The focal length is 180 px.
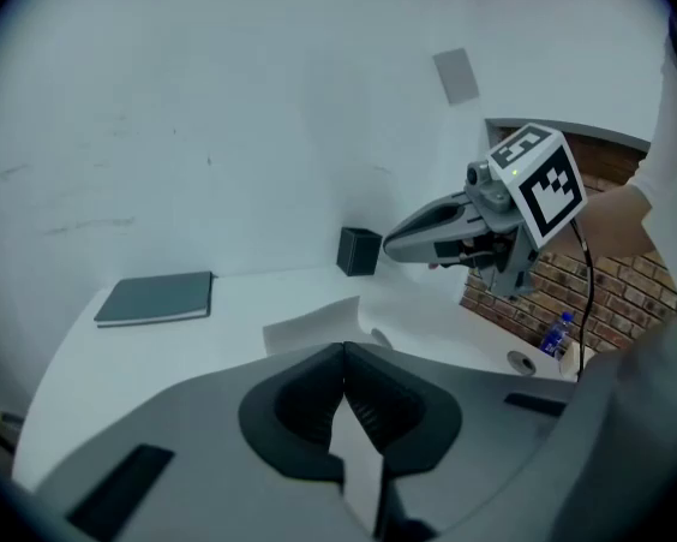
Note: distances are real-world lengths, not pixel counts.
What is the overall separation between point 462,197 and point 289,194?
15.24 inches

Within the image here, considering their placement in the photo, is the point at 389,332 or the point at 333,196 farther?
the point at 333,196

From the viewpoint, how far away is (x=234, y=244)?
40.5cm

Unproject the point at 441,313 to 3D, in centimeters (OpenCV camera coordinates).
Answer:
(25.2, 10.7, 40.9)

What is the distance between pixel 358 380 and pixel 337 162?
1.688 ft

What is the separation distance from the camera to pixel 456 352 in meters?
0.29

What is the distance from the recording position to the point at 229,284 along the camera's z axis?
39.6cm

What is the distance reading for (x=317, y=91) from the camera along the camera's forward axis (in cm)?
34.0

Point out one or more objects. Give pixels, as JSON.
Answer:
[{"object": "case lid", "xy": [311, 325]}]

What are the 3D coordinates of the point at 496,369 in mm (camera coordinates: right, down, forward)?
(280, 184, 244)

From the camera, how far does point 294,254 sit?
50.1 cm

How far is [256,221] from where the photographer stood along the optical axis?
41.2cm

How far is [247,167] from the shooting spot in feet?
1.15

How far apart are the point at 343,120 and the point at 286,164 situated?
213 millimetres

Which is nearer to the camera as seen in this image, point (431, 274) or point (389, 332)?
point (389, 332)

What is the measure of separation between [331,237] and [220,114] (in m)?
0.43

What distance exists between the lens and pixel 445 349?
300mm

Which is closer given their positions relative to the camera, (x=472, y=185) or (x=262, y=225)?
(x=472, y=185)
